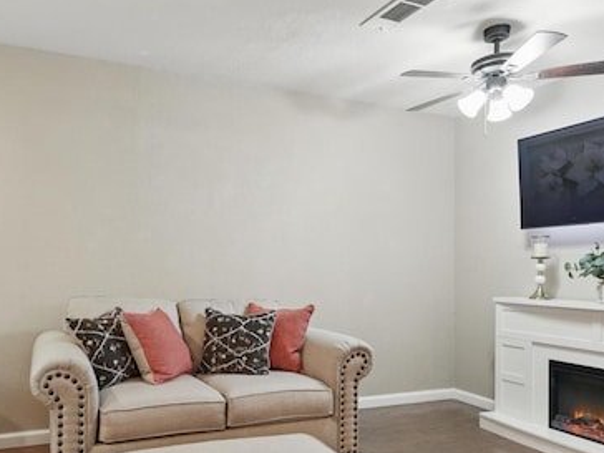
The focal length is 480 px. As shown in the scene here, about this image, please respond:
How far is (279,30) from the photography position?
298cm

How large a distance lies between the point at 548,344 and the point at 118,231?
298 cm

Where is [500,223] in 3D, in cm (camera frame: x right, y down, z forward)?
(155, 0, 426)

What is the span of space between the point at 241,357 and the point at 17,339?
57.3 inches

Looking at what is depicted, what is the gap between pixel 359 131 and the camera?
14.0ft

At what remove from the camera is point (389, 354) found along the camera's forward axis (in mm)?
4222

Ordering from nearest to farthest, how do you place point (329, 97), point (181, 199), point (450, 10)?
point (450, 10) < point (181, 199) < point (329, 97)

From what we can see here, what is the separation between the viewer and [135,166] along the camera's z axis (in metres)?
3.26

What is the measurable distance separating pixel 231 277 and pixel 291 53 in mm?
1596

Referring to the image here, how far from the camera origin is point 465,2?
9.20ft

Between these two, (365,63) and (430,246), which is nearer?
(365,63)

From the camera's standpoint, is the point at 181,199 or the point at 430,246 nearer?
the point at 181,199

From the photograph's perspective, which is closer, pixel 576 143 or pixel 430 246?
pixel 576 143

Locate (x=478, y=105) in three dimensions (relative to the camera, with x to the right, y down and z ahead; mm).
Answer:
(943, -658, 2968)

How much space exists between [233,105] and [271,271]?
1291 millimetres

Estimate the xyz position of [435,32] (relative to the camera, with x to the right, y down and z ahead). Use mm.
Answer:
(742, -1123, 3122)

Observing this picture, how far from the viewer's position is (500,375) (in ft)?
12.3

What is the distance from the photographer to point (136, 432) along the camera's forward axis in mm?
2085

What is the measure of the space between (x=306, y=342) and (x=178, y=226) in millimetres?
1229

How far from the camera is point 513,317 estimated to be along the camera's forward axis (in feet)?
12.2

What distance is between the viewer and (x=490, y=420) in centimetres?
362

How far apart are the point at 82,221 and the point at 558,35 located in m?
2.76

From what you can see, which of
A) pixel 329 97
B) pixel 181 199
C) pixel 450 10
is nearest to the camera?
pixel 450 10
